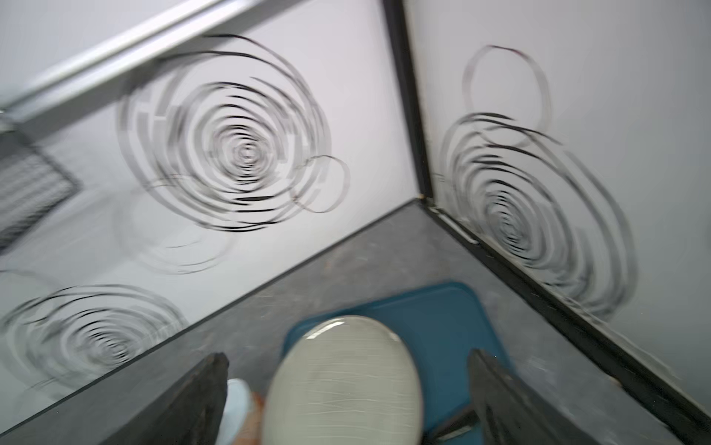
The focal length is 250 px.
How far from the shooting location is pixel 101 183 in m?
0.41

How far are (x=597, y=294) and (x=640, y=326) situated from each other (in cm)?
4.3

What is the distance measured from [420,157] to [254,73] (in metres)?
0.34

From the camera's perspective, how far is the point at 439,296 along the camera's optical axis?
0.37m

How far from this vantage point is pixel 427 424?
27.6cm

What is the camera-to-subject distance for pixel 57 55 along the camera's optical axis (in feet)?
1.03

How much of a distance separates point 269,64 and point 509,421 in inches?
18.31

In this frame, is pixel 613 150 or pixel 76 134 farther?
pixel 76 134

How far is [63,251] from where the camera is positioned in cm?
44.2

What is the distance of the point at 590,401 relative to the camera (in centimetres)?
24.4

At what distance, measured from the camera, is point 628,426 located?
0.739 ft

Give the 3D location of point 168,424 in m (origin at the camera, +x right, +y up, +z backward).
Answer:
(-0.048, -0.050, -0.066)

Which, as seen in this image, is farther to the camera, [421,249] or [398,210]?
[398,210]

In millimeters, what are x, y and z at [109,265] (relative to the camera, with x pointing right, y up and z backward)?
(-457, -78, -476)

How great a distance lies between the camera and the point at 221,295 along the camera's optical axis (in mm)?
569

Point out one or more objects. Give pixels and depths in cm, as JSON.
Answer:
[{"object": "pale round plate", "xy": [343, 385], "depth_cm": 33.0}, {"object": "grey table", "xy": [346, 261], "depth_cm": 50.8}, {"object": "blue tray", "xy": [443, 315], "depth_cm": 35.2}]

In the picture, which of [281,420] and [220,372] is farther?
[281,420]

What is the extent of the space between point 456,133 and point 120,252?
0.65m
